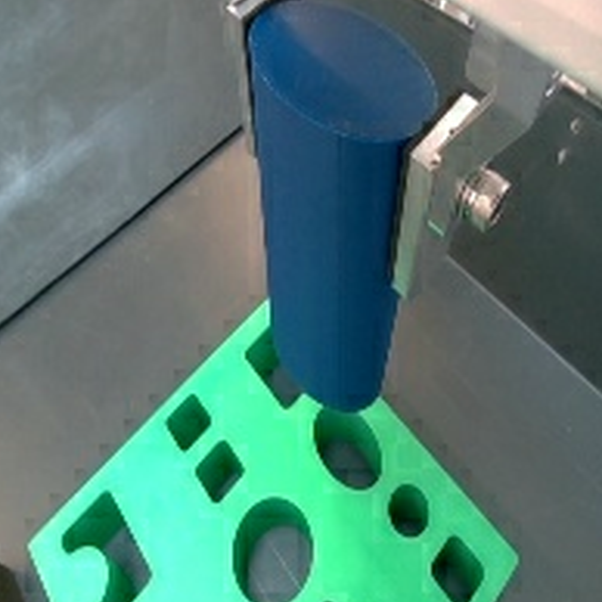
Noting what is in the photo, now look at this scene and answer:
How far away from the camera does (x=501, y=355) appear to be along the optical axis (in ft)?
1.360

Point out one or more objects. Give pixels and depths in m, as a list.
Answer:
- peg [330,240]: 0.130 m

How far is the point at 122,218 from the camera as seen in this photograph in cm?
51.5

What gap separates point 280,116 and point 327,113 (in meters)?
0.012

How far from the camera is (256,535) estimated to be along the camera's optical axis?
356 mm

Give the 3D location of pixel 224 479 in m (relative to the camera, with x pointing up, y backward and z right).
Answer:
(-0.104, -0.379, -0.059)

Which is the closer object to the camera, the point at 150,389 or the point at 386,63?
the point at 386,63

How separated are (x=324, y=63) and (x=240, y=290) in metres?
0.354

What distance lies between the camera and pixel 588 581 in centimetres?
33.3

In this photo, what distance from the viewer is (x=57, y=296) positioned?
1.589 feet

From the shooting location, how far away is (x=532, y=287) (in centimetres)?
40.0

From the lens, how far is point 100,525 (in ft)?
1.160

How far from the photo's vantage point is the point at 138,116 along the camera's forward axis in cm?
52.2

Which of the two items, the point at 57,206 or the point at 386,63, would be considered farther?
the point at 57,206

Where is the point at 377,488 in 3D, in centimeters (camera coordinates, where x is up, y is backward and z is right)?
(-9.5, -32.5, 5.1)

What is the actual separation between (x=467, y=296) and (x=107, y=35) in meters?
0.414

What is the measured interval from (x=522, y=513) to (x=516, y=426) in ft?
0.173

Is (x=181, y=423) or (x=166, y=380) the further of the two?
(x=166, y=380)
